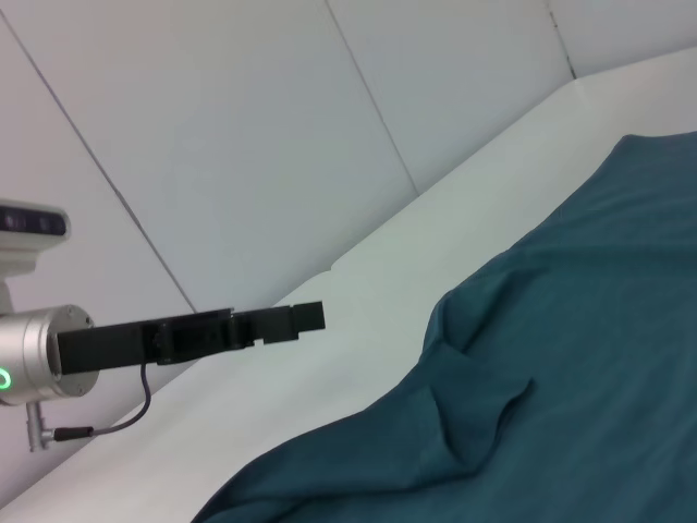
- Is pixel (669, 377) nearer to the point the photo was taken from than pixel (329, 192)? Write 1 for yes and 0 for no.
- 1
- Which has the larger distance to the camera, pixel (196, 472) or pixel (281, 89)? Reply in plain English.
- The more distant is pixel (281, 89).
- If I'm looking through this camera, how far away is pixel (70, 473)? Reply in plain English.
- It's about 29.0 in away.
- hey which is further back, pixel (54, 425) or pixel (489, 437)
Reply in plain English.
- It's pixel (54, 425).
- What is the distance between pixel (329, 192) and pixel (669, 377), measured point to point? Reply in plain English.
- approx 24.9 in
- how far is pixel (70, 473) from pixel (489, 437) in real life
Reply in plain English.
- roughly 20.7 in
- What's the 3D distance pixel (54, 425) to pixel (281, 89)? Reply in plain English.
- Roughly 20.1 in in a straight line.
